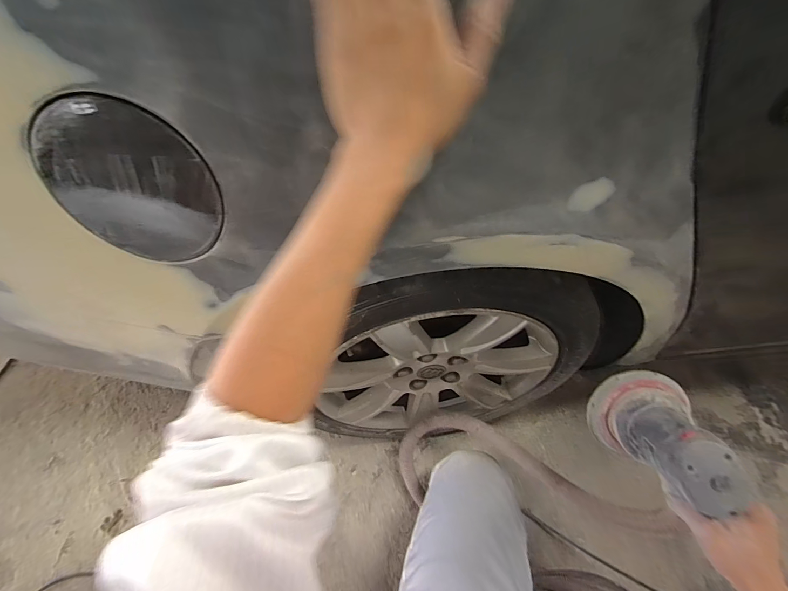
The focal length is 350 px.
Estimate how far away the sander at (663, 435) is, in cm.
49.4
